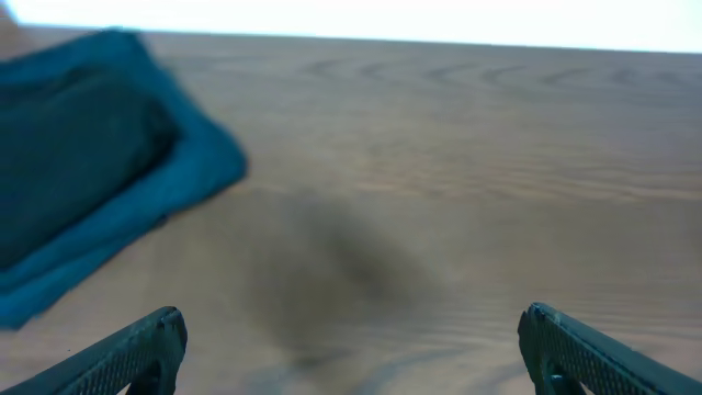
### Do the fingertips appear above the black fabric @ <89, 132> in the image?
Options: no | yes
no

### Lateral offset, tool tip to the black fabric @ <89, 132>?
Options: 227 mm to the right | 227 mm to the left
227 mm to the left

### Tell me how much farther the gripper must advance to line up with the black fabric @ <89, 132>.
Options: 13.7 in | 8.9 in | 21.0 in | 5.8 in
8.9 in

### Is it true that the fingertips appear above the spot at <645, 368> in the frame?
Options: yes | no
yes

